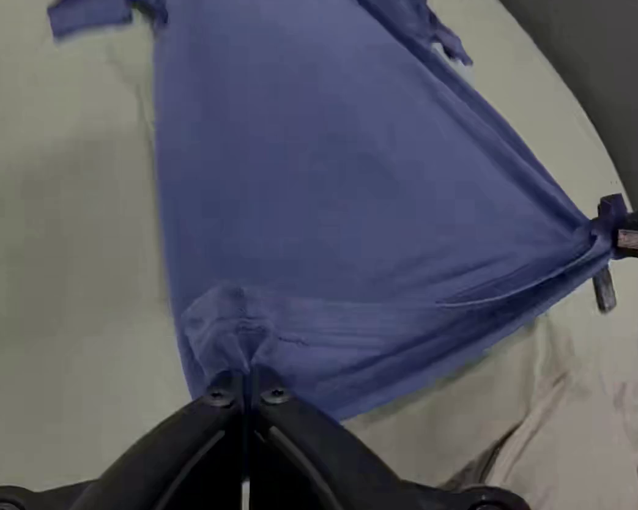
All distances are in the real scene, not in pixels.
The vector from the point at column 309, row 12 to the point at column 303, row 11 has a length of 0.7 centimetres.
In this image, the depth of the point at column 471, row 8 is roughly 67.2 centimetres.
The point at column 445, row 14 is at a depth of 57.3 centimetres.
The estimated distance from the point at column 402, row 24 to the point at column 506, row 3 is 83.1 centimetres.
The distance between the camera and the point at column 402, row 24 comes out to 41.3 centimetres.
